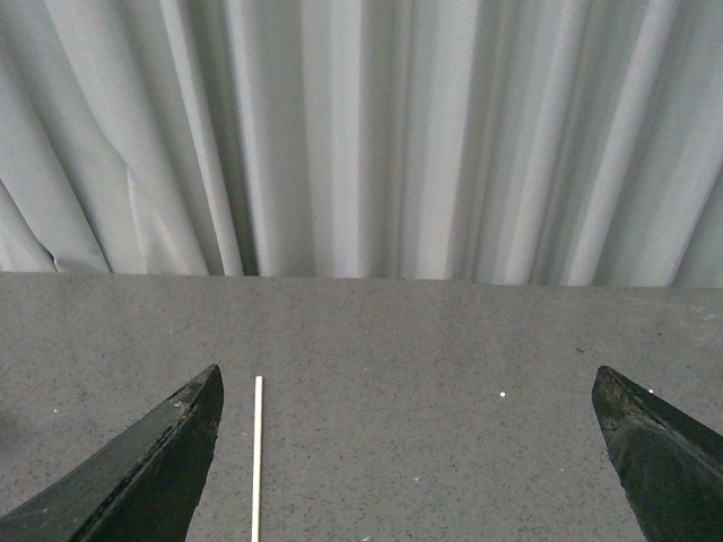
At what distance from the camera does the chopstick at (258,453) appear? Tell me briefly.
Looks like 42 centimetres.

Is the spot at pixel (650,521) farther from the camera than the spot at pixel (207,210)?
nope

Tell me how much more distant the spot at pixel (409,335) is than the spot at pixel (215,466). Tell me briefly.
17 centimetres farther.

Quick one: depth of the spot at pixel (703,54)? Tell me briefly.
Looks like 54 centimetres.

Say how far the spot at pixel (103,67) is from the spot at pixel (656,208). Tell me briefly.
Roughly 76 centimetres in a straight line.

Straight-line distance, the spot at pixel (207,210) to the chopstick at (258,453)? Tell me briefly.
It's about 39 centimetres.

